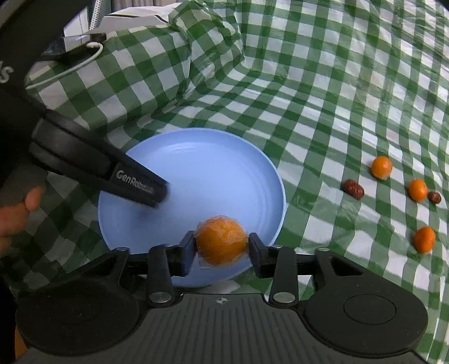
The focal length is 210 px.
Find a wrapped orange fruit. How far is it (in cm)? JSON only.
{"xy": [221, 240], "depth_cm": 12.4}
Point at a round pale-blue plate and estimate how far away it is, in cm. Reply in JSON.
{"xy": [224, 167], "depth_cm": 25.3}
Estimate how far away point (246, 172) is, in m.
0.246
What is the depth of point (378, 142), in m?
0.306
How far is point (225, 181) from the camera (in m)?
0.242
